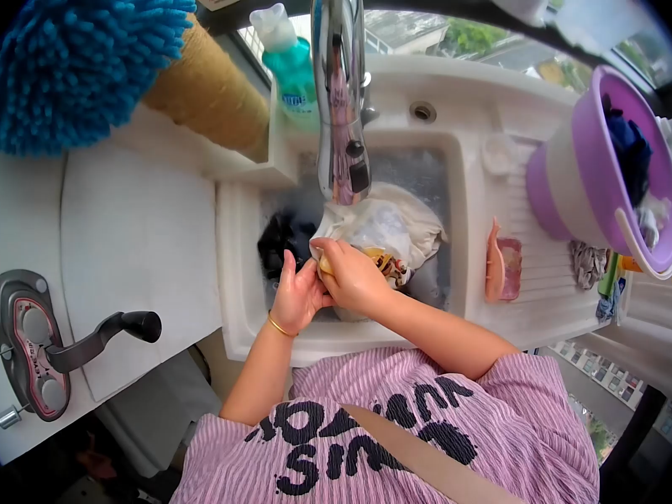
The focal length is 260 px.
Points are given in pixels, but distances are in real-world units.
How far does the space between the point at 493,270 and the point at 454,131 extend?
29.1 centimetres

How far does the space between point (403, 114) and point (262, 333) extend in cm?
49.3

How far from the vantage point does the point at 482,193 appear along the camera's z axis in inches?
17.59

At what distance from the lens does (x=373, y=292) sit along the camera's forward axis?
0.377m

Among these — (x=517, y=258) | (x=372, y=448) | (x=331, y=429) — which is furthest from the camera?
(x=517, y=258)

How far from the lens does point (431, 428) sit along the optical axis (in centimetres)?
19.4

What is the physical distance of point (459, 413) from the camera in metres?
0.202

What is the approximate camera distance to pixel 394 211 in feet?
1.668

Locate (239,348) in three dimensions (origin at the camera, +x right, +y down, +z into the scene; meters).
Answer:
(-0.215, 0.215, 0.516)

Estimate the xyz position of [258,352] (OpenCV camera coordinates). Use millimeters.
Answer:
(-124, 161, 378)

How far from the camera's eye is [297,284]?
1.322 ft

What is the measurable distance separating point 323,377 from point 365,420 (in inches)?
7.45

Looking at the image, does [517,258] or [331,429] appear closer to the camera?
[331,429]

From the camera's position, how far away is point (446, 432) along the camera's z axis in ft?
0.601

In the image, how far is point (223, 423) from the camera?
0.983ft

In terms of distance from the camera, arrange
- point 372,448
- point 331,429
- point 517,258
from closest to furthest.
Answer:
point 372,448
point 331,429
point 517,258

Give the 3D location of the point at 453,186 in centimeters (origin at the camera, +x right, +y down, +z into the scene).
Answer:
(24.7, -13.7, 49.0)

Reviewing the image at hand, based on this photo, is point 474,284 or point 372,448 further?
point 474,284

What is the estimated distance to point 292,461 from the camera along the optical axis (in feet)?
0.593

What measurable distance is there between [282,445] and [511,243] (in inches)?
20.31

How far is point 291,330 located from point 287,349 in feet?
0.111

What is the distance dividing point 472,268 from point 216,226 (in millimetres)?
525
